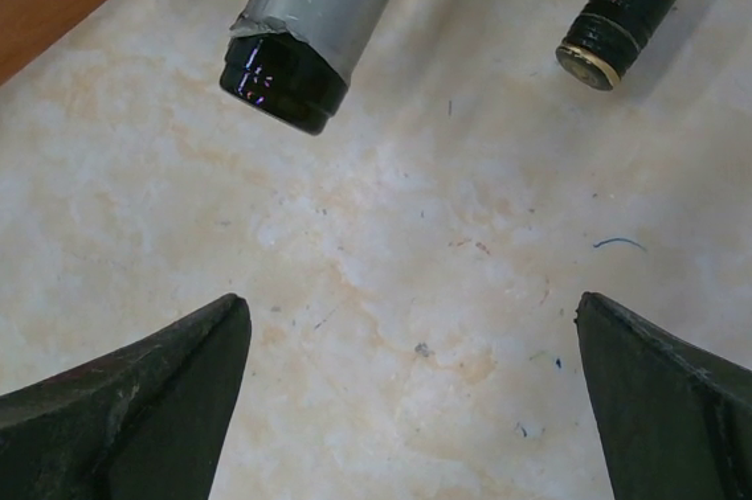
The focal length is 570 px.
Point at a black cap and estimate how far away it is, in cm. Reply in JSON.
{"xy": [278, 77], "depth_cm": 12.8}
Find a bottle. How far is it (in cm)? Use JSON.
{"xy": [302, 31], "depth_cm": 12.6}
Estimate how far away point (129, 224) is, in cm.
35.1
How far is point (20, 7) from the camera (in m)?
0.364
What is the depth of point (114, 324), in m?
0.345
